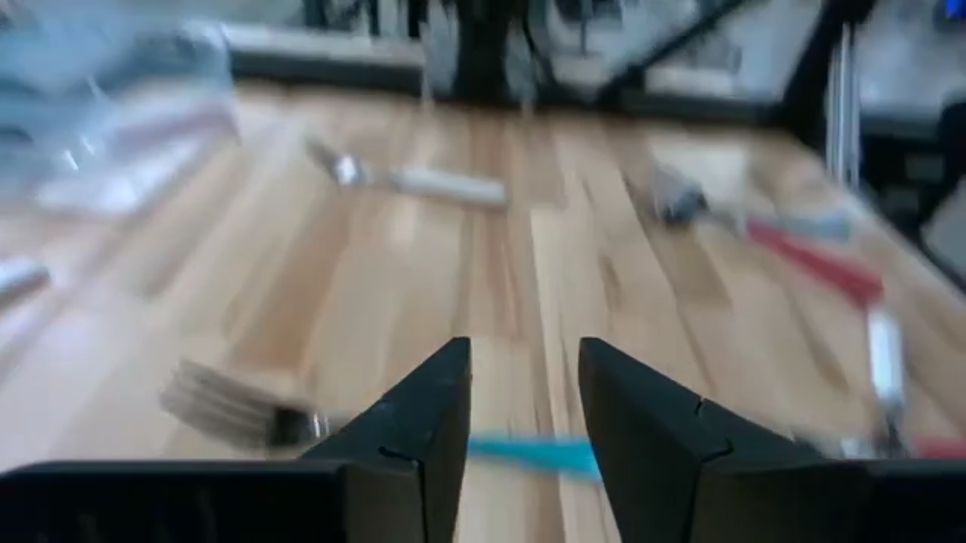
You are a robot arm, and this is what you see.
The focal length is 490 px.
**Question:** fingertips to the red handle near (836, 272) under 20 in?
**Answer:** yes

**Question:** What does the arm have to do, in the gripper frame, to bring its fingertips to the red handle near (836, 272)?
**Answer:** 9.9 in right / 2.6 in down / 9.7 in forward

